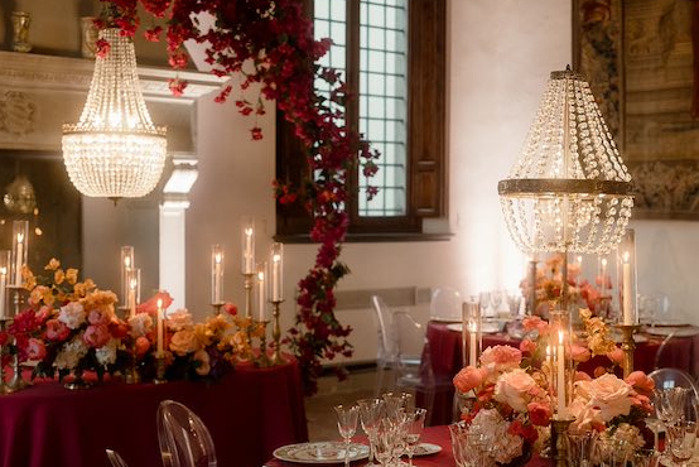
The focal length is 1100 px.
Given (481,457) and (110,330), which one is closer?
(481,457)

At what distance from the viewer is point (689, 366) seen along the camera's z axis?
6899mm

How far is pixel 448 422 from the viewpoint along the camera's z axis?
728 centimetres

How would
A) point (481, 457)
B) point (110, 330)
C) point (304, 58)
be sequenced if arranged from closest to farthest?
point (481, 457), point (110, 330), point (304, 58)

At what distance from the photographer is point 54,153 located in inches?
299

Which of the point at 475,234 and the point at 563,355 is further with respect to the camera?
the point at 475,234

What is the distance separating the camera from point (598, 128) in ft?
10.4

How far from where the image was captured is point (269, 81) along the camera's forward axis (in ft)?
21.7

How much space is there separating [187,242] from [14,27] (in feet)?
6.89

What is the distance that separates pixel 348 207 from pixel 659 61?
2.95 m

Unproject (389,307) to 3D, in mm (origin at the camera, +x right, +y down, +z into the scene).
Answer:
(358, 664, 9849)

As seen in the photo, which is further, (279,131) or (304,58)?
(279,131)

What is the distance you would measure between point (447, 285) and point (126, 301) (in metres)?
5.32

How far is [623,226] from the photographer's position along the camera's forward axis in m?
3.33

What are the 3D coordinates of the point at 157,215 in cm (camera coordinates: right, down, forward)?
(-142, -13, 815)

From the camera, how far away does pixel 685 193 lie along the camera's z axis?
8.94 m

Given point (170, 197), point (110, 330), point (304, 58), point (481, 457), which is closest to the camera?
point (481, 457)

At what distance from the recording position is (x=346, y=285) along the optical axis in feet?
31.3

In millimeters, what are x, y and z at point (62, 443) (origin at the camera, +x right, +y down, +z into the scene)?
(-1247, 914, 4810)

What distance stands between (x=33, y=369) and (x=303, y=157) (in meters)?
4.46

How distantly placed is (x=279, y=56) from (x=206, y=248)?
8.20 feet

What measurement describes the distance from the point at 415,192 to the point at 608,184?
7174 mm

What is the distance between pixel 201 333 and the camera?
17.2ft
